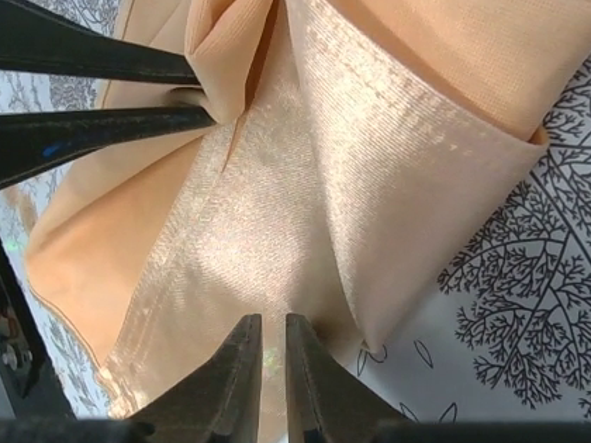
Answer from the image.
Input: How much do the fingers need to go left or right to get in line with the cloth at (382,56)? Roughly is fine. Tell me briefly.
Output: Looks like 2 centimeters right.
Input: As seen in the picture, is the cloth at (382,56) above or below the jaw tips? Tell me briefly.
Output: The cloth at (382,56) appears above the jaw tips in the picture.
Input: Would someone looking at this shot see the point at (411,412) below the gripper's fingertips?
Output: Yes.
